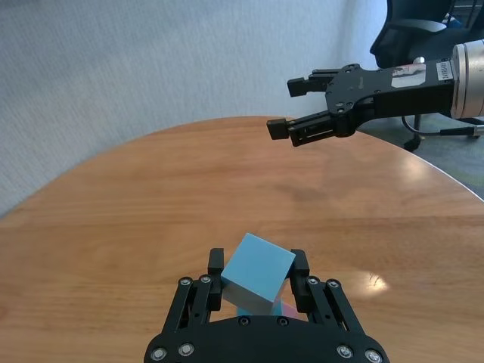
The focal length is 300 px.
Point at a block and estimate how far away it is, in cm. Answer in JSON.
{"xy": [254, 274], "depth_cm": 15.4}
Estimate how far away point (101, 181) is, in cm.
41.8
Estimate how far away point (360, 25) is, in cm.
151.9
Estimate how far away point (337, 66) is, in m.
1.396
